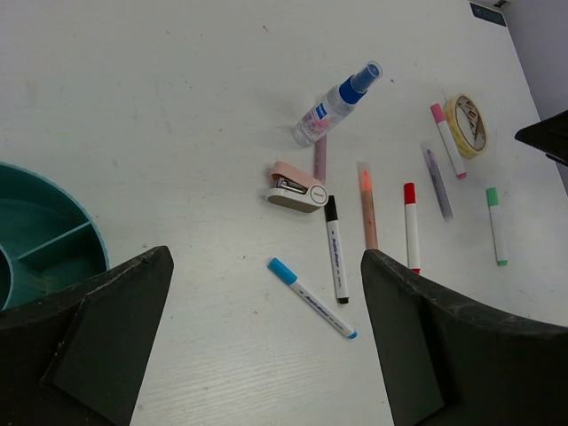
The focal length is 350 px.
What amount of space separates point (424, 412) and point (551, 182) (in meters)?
0.73

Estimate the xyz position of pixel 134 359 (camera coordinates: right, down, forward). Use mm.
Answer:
(-47, 48, 114)

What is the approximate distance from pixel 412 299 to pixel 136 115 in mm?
324

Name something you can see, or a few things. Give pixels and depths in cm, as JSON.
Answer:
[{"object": "teal cup", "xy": [53, 241], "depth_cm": 21.2}]

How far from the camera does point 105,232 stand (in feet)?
0.99

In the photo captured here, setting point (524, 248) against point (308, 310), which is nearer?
point (308, 310)

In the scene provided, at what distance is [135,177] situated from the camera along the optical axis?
0.32m

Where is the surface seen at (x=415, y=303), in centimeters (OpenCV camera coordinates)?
(3.6, 2.3, 9.0)

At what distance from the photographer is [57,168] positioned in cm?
29.6

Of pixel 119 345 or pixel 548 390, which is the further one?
pixel 119 345

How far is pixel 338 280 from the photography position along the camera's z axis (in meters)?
0.38

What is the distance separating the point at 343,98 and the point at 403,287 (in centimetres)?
27.2

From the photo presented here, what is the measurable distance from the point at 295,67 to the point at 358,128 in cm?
11.3

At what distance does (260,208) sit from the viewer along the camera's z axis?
0.37 m

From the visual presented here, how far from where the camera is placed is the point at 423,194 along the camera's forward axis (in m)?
0.48

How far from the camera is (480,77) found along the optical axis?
2.054 ft

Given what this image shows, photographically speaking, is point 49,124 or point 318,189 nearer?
point 49,124

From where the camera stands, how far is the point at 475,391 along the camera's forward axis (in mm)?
64
